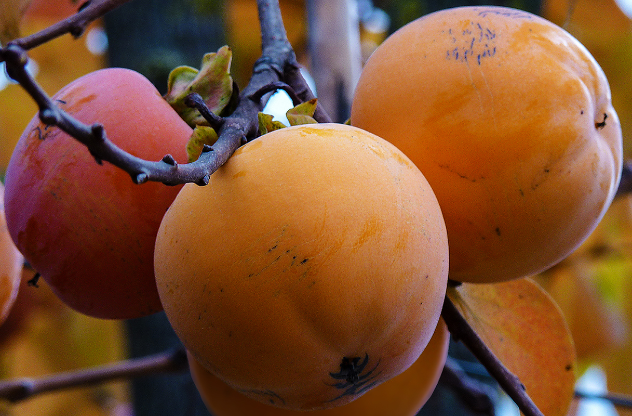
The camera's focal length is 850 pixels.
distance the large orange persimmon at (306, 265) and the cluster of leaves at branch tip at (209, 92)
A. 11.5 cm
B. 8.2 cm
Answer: B. 8.2 cm
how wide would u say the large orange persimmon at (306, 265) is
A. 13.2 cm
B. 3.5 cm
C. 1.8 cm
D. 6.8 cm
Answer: D. 6.8 cm
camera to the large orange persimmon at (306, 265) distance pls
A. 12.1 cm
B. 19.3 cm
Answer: B. 19.3 cm
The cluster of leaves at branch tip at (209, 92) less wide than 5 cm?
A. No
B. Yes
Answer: B. Yes
